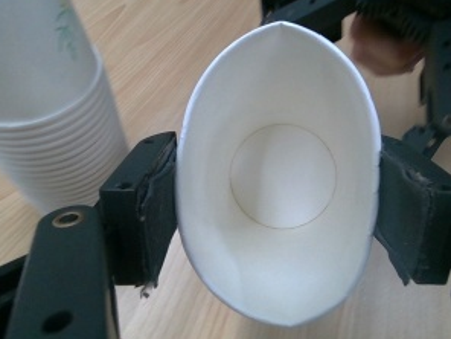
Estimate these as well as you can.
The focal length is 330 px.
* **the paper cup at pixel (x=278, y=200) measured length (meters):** 0.08
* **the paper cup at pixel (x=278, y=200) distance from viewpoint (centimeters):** 14
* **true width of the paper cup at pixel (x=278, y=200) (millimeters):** 59
